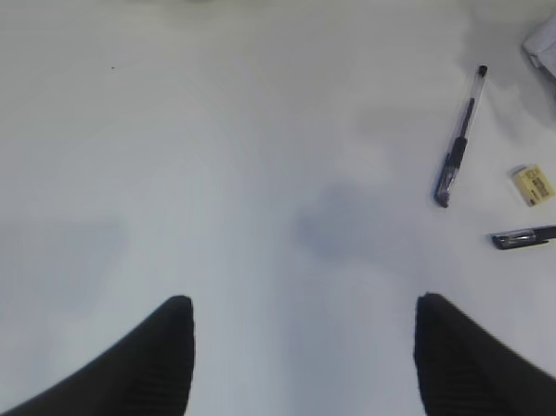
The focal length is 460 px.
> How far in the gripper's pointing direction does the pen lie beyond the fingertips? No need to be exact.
29 cm
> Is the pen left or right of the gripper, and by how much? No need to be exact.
Right: 14 cm
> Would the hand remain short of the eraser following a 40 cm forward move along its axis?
No
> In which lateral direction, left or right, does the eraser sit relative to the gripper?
Right
